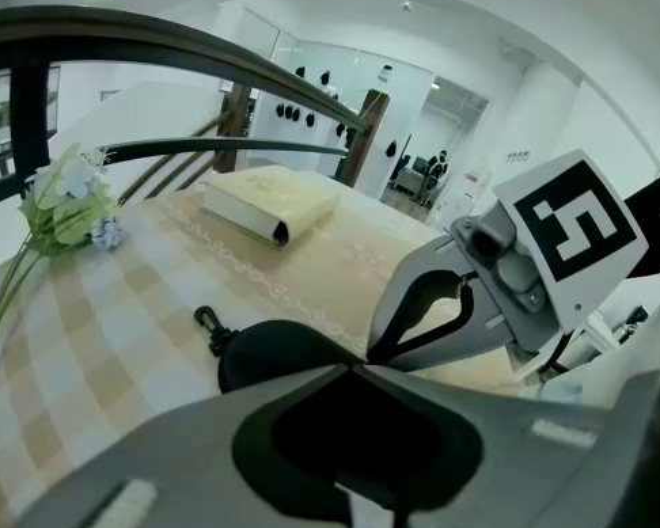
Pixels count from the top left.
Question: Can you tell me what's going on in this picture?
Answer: A gripper is reaching over a checked tablecloth toward a black pouch with a clip, with a thick cream book and some flowers nearby in a bright white room.

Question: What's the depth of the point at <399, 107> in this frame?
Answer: The camera sees the point at <399, 107> at a depth of 259.1 centimeters.

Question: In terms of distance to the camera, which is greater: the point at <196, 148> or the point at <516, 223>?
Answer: As for the point at <196, 148> and the point at <516, 223>, the farther away is the point at <196, 148>.

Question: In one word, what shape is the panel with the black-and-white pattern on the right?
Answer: Square

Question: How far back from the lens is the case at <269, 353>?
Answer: Measured from the camera, the case at <269, 353> is 11.6 centimeters away.

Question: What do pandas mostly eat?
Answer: Bamboo

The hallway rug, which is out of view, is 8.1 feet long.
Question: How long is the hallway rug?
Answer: 8.1 feet

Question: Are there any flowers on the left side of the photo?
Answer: Yes, there are.

